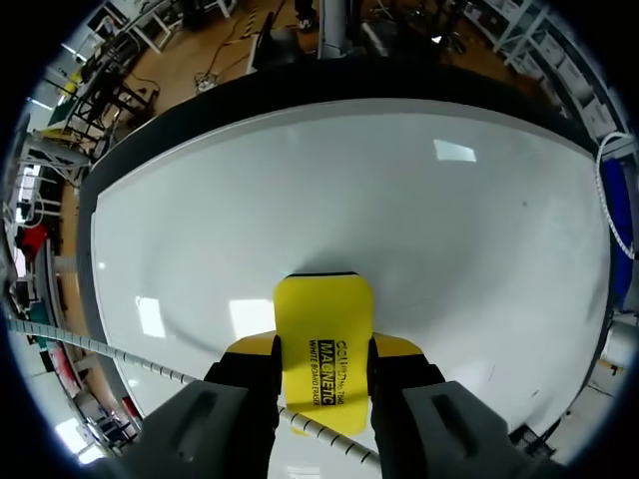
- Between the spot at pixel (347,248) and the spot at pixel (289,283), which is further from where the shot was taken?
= spot at pixel (347,248)
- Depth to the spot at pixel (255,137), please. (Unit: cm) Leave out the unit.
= 13.5
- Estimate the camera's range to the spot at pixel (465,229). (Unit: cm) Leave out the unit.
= 12.3
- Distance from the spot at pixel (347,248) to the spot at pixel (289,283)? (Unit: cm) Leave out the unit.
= 4.7
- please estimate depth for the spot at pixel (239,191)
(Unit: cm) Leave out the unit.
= 13.5
